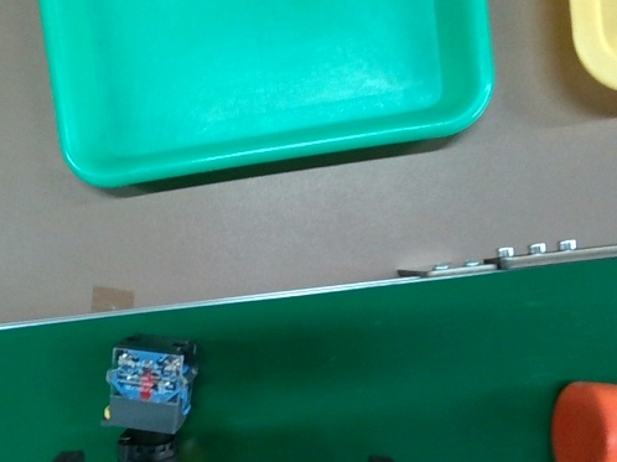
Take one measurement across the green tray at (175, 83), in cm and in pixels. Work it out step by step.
True size ≈ 25.2 cm
Edges: (53, 90), (490, 90)
Size in the image = 490 − 53 = 437 px
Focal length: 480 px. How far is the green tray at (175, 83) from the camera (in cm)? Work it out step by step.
Distance from the camera = focal length × true size ÷ size in the image = 480 × 25.2 ÷ 437 = 27.7 cm
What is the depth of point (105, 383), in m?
0.25
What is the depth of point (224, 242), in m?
0.31
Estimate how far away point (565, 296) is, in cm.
22.4
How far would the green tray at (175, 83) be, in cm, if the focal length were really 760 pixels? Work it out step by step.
Distance from the camera = focal length × true size ÷ size in the image = 760 × 25.2 ÷ 437 = 43.8 cm
